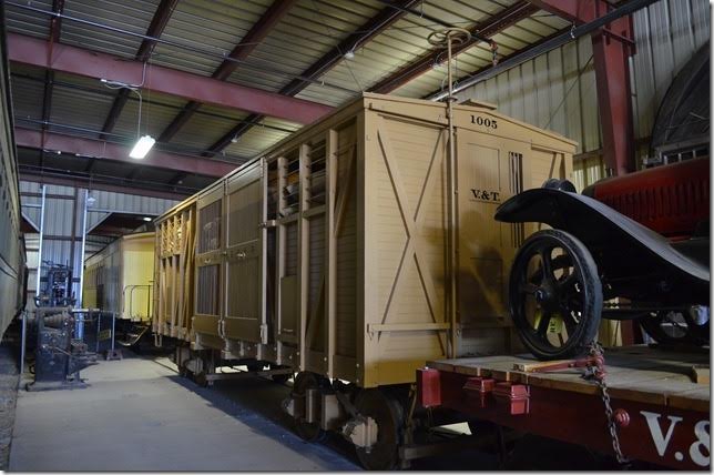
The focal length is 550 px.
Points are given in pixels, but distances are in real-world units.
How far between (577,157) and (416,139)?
637cm

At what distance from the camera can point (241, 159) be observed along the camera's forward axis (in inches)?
726

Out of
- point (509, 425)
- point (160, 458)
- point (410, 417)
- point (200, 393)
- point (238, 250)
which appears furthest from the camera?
point (200, 393)

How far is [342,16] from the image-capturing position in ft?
31.4

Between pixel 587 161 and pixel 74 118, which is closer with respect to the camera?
pixel 587 161

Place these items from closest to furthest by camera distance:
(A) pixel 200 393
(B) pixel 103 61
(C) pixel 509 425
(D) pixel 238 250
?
(C) pixel 509 425 < (D) pixel 238 250 < (A) pixel 200 393 < (B) pixel 103 61

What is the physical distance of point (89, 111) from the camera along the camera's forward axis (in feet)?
47.2

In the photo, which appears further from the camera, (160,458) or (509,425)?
(160,458)

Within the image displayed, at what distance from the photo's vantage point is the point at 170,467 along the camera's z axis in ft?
15.9

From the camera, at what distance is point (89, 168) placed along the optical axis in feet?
66.6

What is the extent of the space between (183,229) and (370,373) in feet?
21.7

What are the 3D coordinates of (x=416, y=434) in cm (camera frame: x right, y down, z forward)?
(50, 165, 459)

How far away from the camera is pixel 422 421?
456cm

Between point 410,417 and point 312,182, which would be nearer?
point 410,417

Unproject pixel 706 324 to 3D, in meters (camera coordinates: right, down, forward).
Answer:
(2.60, 0.65, 4.08)

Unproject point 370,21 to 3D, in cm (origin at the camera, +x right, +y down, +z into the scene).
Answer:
(25, -385, 979)

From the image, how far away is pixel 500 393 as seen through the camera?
2951 millimetres

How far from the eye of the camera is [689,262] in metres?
3.06

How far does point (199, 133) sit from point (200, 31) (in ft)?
20.9

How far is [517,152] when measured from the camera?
5230 mm

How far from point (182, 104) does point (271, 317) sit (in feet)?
31.7

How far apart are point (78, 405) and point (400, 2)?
7953 mm

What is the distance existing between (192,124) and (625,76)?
437 inches
